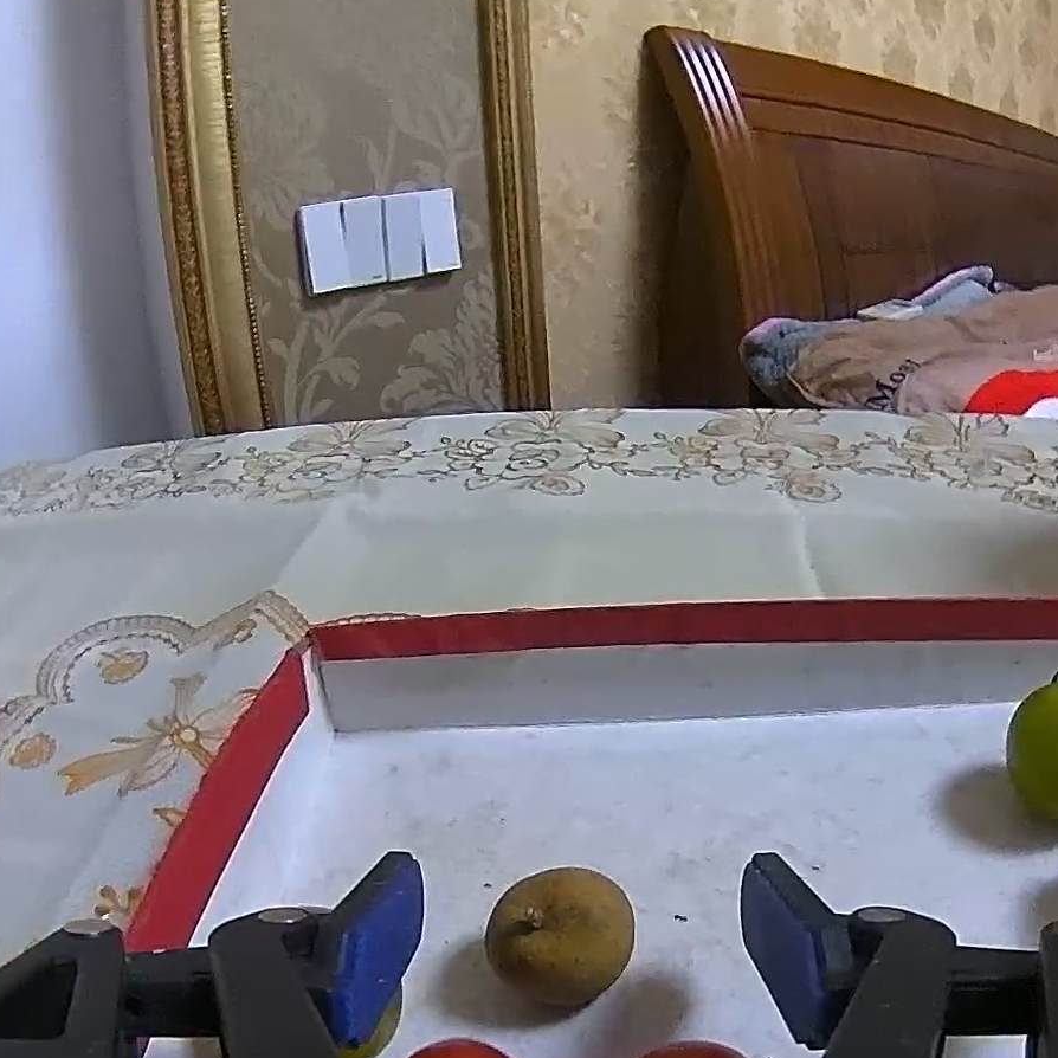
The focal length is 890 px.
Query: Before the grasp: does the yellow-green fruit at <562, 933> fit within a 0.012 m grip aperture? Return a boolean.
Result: false
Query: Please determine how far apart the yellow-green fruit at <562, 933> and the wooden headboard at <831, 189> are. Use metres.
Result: 1.288 m
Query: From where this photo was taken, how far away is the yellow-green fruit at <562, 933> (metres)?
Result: 0.163 m
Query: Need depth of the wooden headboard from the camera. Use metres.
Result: 1.145 m
